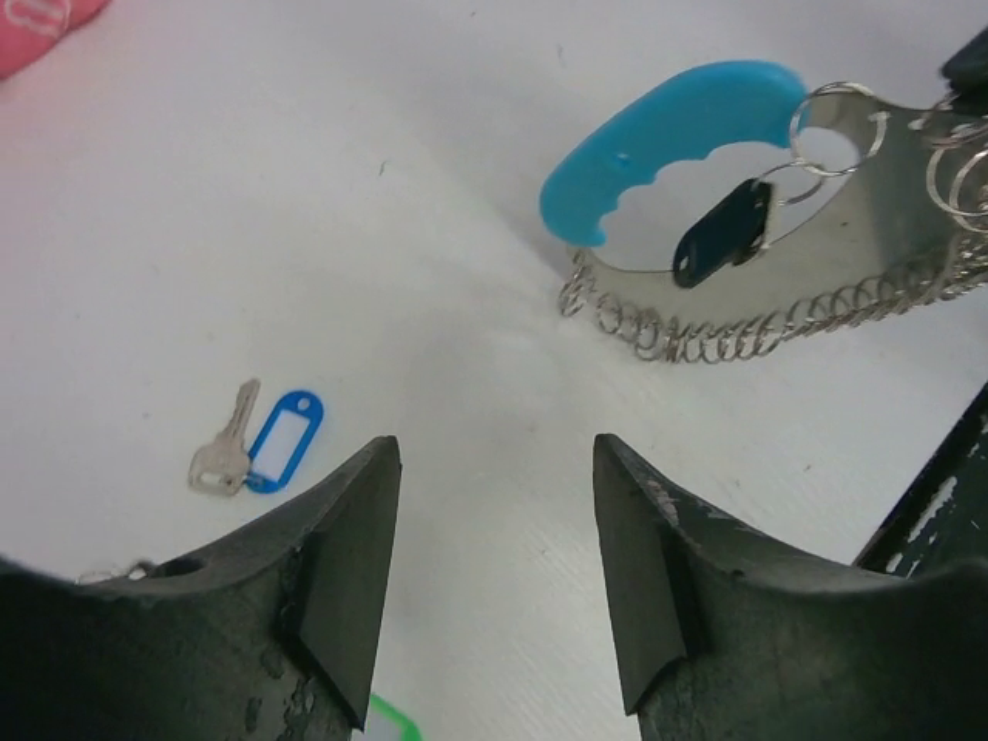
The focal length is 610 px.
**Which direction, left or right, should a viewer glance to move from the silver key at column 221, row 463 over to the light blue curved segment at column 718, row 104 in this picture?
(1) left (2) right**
2

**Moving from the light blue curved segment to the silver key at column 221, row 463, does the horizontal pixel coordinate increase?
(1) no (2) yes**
1

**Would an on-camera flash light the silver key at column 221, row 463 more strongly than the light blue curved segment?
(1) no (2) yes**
1

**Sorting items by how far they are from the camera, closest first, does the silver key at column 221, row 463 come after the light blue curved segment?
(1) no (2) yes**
2

